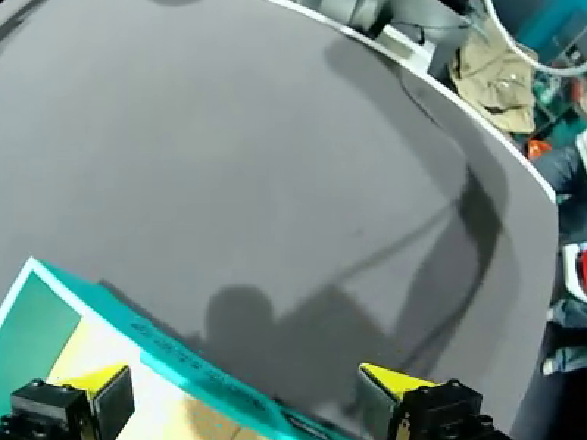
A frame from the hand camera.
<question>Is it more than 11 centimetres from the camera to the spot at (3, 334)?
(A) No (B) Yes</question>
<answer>(B) Yes</answer>
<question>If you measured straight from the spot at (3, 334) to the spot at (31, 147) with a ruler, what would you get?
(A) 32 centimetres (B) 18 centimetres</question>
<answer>(A) 32 centimetres</answer>
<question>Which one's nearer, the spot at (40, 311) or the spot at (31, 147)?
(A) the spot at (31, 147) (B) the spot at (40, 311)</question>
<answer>(B) the spot at (40, 311)</answer>
